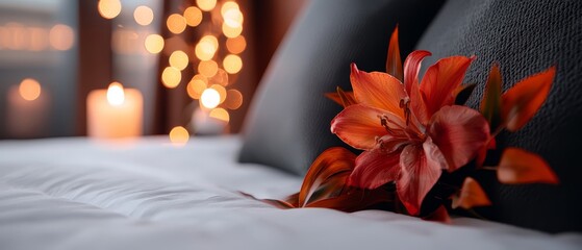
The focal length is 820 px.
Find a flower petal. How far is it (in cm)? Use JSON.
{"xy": [360, 125], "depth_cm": 76.7}
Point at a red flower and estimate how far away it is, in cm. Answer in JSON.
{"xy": [410, 126], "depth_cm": 74.7}
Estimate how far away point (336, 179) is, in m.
0.767
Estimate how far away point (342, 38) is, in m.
0.992
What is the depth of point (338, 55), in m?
0.980
